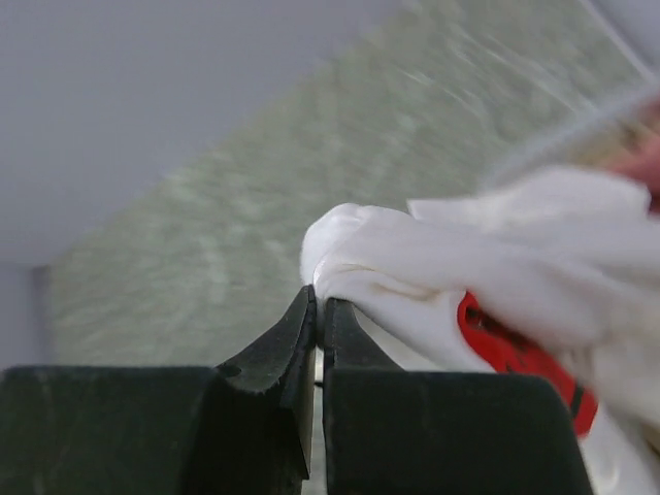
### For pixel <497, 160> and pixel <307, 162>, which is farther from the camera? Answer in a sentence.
Pixel <307, 162> lies farther out.

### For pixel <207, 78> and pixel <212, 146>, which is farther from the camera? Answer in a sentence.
Pixel <212, 146> lies farther out.

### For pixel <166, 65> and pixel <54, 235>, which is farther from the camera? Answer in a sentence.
Pixel <54, 235> lies farther out.

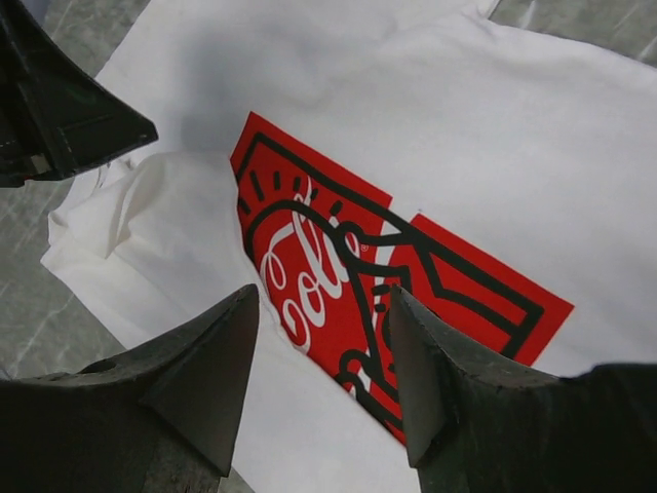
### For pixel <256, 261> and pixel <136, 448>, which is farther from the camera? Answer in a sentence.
Pixel <256, 261> lies farther out.

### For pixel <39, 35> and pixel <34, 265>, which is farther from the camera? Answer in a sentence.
Pixel <34, 265> lies farther out.

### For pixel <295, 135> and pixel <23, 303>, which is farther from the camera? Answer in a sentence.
Pixel <23, 303> lies farther out.

